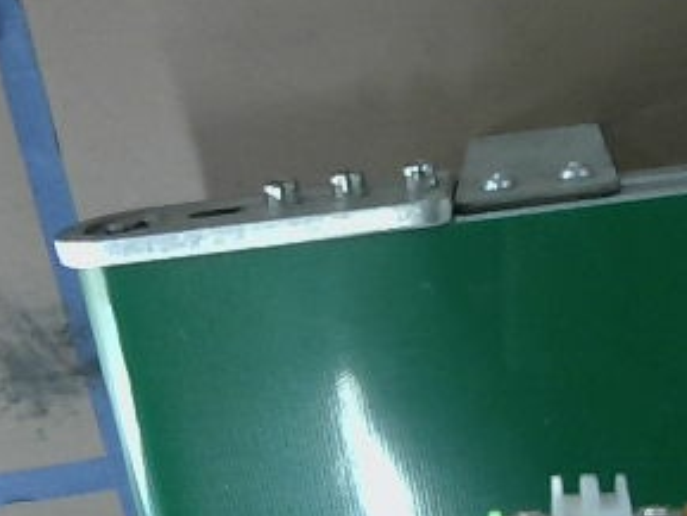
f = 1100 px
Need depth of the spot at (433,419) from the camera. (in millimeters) ~227 mm
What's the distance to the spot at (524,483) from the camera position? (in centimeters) ~22.9 cm
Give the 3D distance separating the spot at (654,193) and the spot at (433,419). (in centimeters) ~6.5 cm
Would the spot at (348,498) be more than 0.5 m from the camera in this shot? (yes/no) no
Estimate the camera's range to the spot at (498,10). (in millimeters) ~268 mm
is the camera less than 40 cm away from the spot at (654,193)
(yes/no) yes
